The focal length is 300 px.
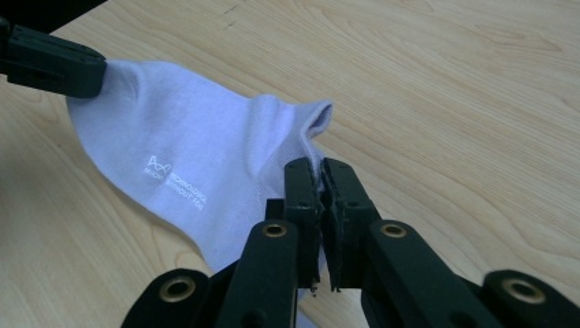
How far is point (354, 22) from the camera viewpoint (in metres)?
0.264

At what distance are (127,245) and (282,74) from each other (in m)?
0.164

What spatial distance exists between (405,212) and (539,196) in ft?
0.241

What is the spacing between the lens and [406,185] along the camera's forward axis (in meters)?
0.176

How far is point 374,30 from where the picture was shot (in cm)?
25.5

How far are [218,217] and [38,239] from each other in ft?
0.413

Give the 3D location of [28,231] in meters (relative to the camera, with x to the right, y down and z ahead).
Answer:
(-0.169, 0.044, 0.191)

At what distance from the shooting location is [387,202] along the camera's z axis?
17.2 centimetres

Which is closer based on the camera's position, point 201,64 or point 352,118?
point 352,118

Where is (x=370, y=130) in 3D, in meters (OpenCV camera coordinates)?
(0.054, -0.022, 0.200)

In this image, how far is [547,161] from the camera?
17.3 cm

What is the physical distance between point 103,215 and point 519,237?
24.2cm

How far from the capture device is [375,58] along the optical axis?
23.7 centimetres

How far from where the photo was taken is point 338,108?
213mm

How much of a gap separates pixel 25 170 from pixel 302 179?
23.6 cm

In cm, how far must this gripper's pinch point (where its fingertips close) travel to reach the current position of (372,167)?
8.5

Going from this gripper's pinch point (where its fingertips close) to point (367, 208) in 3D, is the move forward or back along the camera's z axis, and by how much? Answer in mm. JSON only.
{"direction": "back", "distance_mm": 34}

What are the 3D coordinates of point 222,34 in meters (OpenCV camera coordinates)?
(-0.063, -0.121, 0.279)

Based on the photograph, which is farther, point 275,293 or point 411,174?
point 411,174

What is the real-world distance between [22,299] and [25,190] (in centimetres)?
8.0

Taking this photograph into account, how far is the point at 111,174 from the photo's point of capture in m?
0.172

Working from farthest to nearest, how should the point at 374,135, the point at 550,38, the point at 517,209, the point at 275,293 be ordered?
1. the point at 550,38
2. the point at 374,135
3. the point at 517,209
4. the point at 275,293

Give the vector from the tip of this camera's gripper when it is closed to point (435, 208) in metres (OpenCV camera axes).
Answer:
(0.073, 0.019, 0.054)

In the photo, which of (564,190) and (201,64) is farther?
(201,64)

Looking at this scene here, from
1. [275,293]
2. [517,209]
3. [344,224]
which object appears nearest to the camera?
[275,293]

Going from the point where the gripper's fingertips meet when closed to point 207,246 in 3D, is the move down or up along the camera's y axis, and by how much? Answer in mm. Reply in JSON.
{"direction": "down", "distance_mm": 37}

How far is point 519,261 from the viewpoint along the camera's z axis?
147 mm
